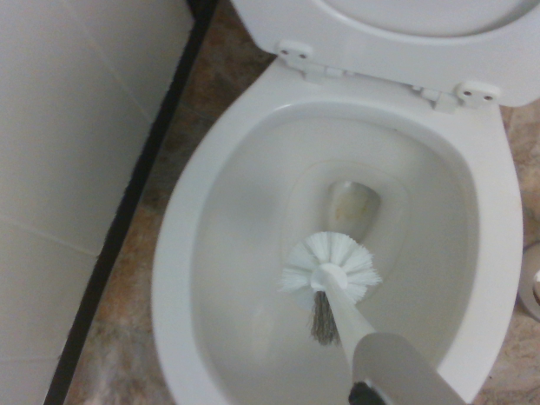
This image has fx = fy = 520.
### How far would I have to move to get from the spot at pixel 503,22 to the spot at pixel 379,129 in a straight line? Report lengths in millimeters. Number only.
201

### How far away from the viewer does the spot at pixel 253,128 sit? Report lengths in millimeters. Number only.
569

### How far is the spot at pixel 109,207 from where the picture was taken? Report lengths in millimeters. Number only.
815

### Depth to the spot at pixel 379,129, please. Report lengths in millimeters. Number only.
595

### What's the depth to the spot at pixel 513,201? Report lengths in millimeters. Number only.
527

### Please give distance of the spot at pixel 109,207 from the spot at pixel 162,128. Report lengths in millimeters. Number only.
185

